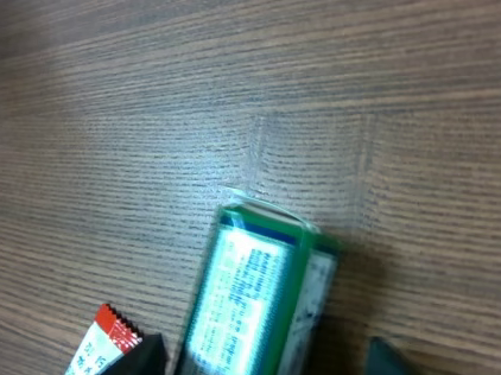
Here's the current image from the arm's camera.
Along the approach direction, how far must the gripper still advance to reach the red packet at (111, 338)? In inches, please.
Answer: 1.3 inches
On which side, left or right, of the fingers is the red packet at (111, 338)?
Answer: left
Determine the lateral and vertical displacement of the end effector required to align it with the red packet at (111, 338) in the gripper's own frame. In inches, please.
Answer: left: 2.2 inches; down: 1.1 inches
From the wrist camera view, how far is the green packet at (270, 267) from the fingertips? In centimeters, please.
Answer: 2.6 centimeters
